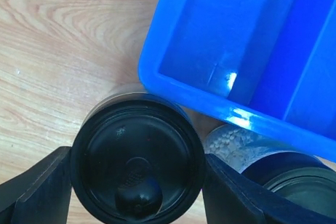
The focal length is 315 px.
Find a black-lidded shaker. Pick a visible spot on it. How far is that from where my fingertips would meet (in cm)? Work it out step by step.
Where the fingertips would meet: pixel (137, 160), depth ≈ 14.9 cm
Black-lidded shaker: pixel (137, 154), depth ≈ 13.4 cm
Ahead = object depth − fingertip depth = 13.4 − 14.9 = -1.5 cm
Right of the fingertips ≈ 0.0 cm
Down from the fingertips ≈ -0.4 cm
Straight-line distance = √(ahead² + right² + down²) = √((-1.5)² + 0.0² + (-0.4)²) = 1.6 cm
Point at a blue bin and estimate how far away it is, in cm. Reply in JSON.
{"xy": [290, 135], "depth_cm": 16.4}
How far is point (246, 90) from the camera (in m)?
0.24
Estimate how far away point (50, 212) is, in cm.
11.3
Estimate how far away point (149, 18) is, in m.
0.23
